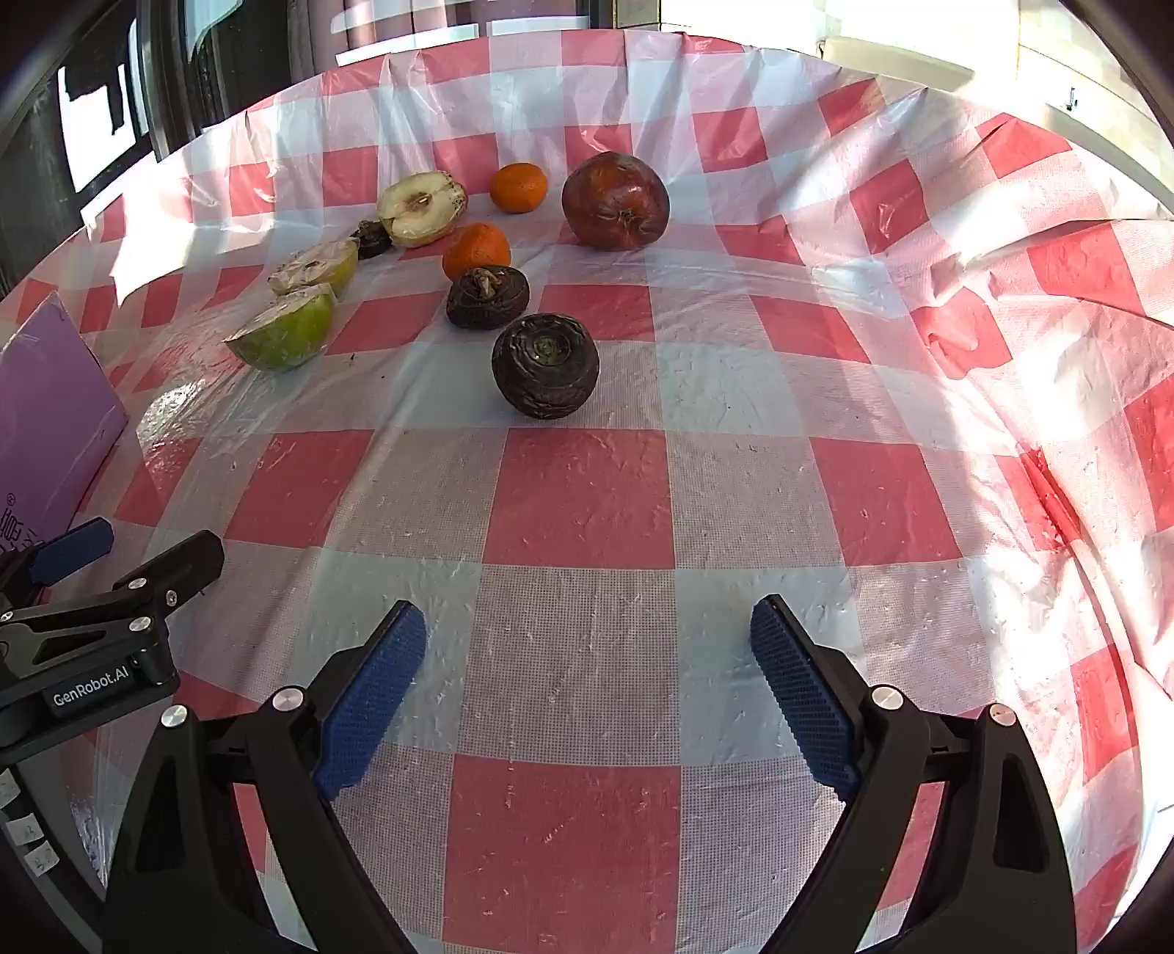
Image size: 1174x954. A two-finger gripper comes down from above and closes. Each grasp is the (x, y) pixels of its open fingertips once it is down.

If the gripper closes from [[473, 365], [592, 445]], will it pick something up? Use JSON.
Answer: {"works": true}

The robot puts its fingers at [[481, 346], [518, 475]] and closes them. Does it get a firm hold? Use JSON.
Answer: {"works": false, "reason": "slips"}

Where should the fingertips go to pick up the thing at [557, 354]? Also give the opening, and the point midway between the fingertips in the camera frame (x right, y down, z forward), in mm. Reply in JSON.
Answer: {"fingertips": [[468, 394], [626, 377]], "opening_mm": 61, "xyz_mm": [-16, -39, 169]}

